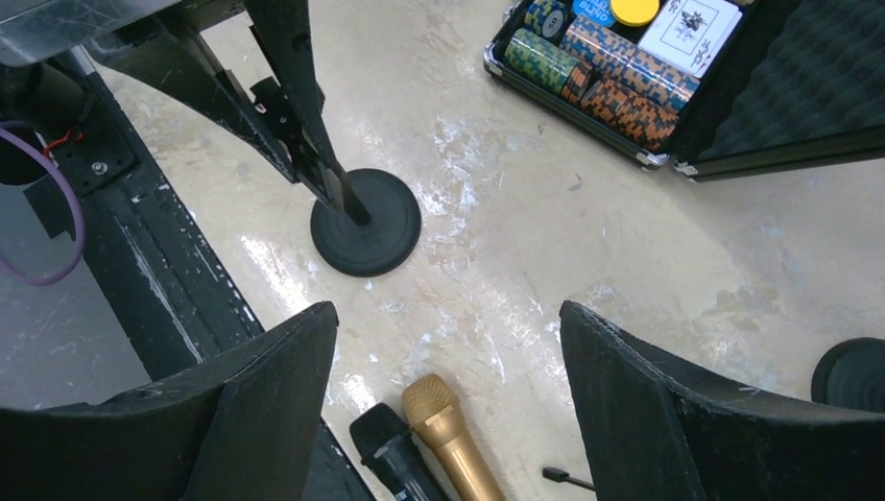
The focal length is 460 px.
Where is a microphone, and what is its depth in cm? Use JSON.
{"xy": [379, 430], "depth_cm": 38.3}
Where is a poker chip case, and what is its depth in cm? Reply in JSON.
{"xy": [782, 110], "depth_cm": 36.1}
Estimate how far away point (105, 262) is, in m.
0.456
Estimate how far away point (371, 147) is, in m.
0.475
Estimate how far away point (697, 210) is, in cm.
44.6
